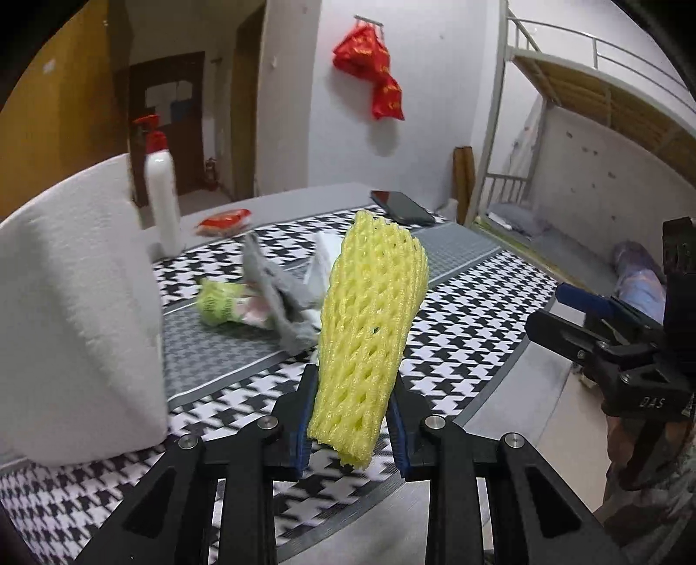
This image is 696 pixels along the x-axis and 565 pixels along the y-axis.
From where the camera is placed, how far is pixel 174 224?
28.7 cm

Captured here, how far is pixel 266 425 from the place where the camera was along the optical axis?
7.3 centimetres

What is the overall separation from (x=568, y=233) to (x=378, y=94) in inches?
67.47

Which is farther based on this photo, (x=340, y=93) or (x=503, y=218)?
(x=503, y=218)

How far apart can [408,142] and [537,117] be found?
1.170m

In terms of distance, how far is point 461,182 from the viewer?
2.003 m

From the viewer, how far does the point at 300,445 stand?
7.0 cm

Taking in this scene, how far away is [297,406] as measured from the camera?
3.34 inches

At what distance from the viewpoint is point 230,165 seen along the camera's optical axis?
2393mm

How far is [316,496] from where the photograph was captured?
4.89 inches

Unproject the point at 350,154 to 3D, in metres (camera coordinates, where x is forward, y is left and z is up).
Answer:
(1.369, -0.004, 0.846)

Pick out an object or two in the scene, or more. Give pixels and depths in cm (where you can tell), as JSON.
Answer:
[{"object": "yellow foam net", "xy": [370, 330]}, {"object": "houndstooth tablecloth", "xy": [457, 348], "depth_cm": 22.6}, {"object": "green-and-pink packet", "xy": [220, 302], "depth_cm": 20.3}, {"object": "grey sock", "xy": [279, 296], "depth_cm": 19.7}, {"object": "white foam block", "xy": [83, 322]}]

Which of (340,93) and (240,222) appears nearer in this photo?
(240,222)

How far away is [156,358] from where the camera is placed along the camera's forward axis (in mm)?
161

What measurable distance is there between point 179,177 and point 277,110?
240.6 centimetres

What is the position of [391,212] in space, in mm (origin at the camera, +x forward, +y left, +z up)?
(454, -73, 160)

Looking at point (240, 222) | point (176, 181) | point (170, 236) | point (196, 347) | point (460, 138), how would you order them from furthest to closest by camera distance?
point (176, 181), point (460, 138), point (240, 222), point (170, 236), point (196, 347)

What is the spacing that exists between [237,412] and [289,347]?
0.062 m
